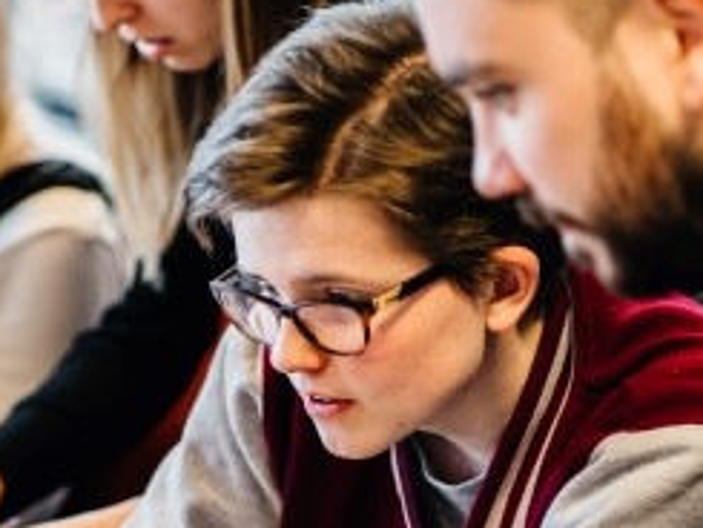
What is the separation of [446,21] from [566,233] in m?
0.12

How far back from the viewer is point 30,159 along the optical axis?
7.54 feet

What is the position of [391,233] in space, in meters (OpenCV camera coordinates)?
(0.02, -0.02, 1.55)

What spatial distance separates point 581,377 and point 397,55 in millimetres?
237

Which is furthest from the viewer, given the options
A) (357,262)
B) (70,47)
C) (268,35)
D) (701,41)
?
(70,47)

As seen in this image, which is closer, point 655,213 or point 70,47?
point 655,213

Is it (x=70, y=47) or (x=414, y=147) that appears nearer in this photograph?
(x=414, y=147)

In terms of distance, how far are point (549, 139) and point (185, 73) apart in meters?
0.95

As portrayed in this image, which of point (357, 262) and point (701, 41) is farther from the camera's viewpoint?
point (357, 262)

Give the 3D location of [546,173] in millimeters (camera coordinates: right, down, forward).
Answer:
(93, -43, 1200)

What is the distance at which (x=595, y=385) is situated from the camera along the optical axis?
5.12ft

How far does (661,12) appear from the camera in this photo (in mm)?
1155

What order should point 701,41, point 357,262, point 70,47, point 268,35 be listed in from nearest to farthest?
1. point 701,41
2. point 357,262
3. point 268,35
4. point 70,47

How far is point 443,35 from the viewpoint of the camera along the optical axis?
1206 millimetres

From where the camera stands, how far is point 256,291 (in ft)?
5.18

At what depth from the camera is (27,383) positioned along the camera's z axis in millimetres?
2252

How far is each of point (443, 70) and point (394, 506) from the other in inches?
21.2

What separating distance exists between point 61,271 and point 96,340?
0.34 feet

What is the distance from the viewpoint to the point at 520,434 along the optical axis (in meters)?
1.58

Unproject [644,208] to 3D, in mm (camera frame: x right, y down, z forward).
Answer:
(138, -26, 1188)

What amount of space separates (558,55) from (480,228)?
0.40 m

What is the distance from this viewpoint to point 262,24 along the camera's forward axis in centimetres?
201

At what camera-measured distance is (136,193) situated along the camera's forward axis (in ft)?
7.00
